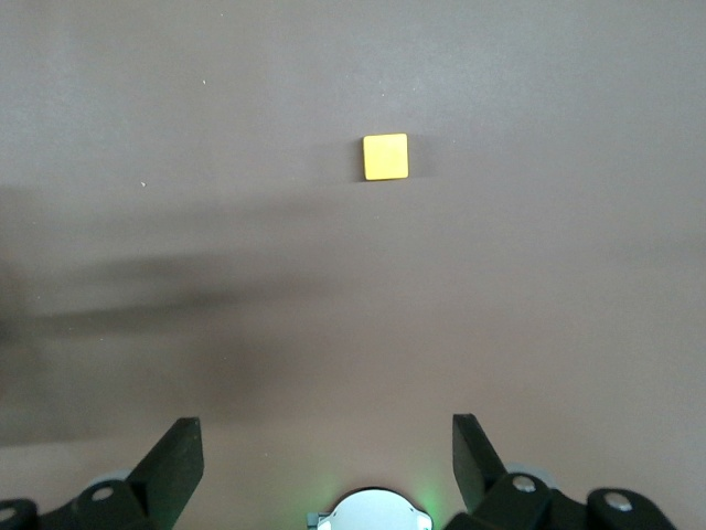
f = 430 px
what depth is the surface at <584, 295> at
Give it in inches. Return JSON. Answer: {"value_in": 23.1}
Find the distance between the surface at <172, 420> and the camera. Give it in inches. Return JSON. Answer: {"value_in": 25.4}
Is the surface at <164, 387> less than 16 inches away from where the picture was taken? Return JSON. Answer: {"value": false}
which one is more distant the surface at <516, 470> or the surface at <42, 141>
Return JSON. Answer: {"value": "surface at <516, 470>"}
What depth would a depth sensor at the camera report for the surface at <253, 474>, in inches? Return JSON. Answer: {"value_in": 26.5}
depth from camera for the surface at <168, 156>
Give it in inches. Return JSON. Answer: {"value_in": 21.0}
